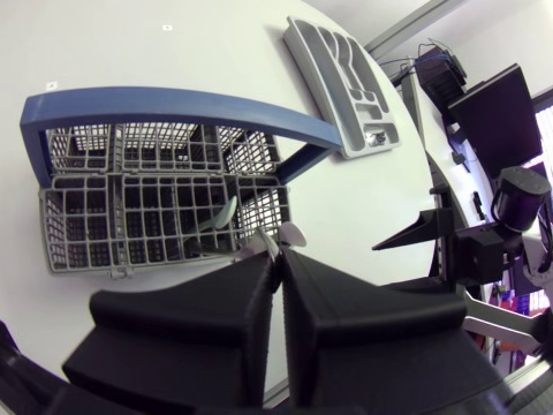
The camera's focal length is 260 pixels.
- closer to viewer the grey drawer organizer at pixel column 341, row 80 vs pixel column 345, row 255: pixel column 345, row 255
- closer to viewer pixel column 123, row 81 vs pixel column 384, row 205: pixel column 123, row 81
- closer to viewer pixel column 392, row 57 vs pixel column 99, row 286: pixel column 99, row 286
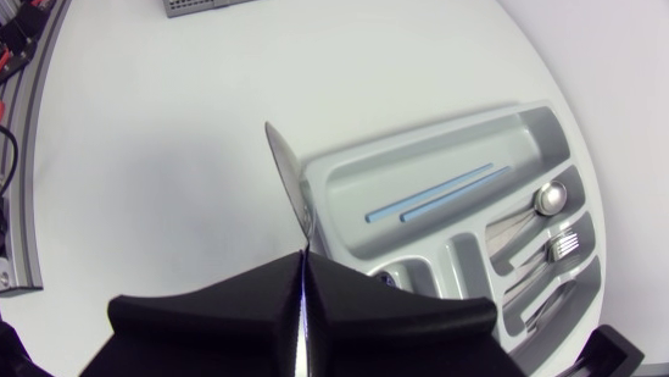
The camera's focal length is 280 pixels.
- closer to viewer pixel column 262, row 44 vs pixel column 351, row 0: pixel column 262, row 44
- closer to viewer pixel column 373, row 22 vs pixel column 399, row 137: pixel column 399, row 137
